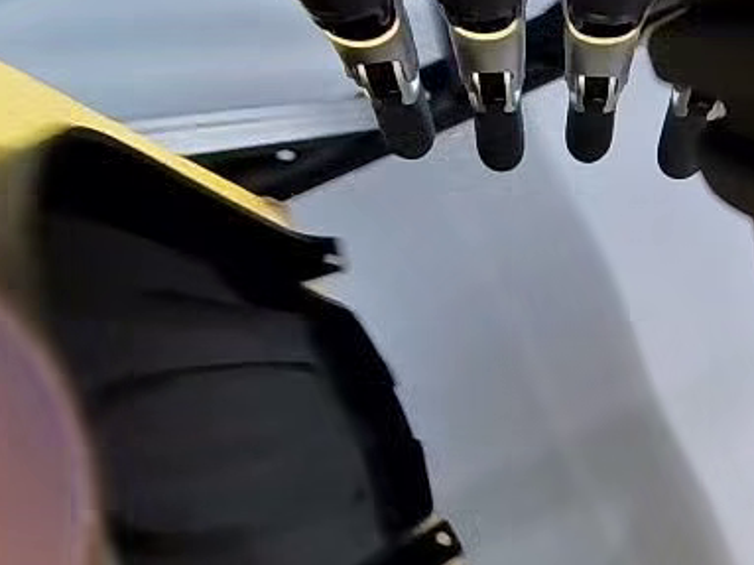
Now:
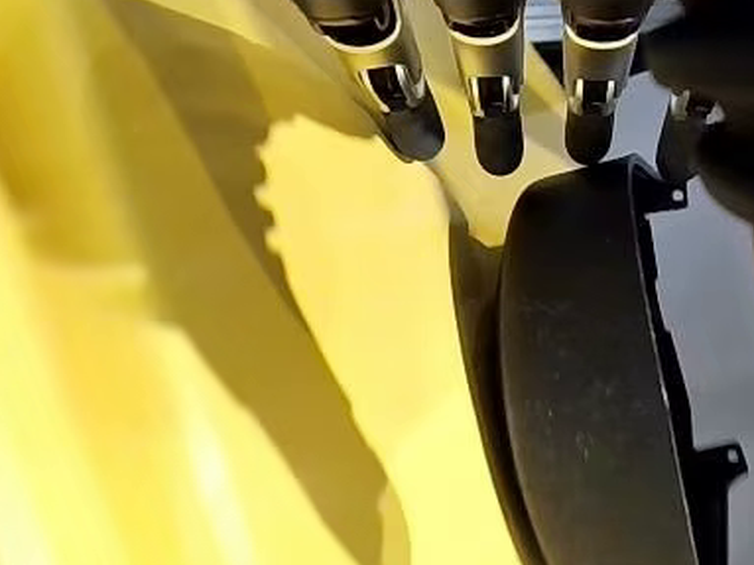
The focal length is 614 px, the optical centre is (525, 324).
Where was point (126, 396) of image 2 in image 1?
out of view
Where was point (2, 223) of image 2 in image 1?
out of view
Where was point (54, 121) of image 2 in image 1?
out of view
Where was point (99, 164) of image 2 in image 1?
out of view
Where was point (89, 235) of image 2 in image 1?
out of view
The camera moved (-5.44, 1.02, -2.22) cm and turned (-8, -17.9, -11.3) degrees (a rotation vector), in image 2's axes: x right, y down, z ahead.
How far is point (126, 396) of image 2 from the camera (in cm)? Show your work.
In image 1: out of view, so can't triangulate
Estimated depth ≈ 10.0 cm
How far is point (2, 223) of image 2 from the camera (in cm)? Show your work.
In image 1: out of view, so can't triangulate
Estimated depth ≈ 8.9 cm
